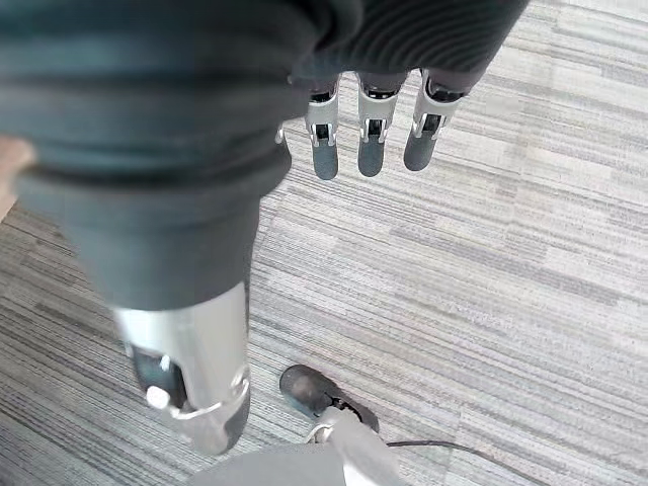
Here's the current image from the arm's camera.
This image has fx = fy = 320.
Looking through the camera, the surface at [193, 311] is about 6.6 cm away.
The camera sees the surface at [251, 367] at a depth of 50.9 cm.
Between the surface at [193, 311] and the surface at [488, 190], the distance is 60.5 cm.
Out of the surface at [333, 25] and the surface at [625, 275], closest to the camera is the surface at [333, 25].
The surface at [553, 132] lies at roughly 57.6 cm from the camera.
